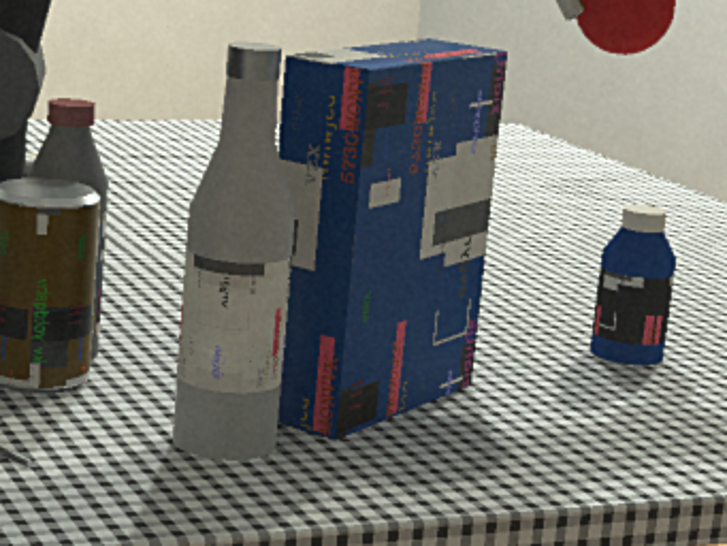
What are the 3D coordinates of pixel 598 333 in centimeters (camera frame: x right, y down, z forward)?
(16.4, 4.3, 137.7)

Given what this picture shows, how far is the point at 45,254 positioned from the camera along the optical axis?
1.16m

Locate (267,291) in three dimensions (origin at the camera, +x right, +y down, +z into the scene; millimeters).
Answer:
(-53, 10, 1082)

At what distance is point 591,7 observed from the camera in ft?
4.50

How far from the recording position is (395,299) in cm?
117.4

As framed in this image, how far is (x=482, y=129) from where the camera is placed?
122.3 centimetres

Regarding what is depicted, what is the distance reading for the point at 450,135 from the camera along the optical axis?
119.0 cm

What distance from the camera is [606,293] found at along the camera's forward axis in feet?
4.48

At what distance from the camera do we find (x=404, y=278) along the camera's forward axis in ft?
3.86

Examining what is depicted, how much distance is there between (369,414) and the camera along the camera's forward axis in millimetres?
1177

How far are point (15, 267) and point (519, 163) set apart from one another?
3.310ft

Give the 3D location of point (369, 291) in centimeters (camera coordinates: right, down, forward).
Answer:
(0.4, 1.1, 114.6)

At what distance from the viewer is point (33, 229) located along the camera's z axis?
115.3 cm
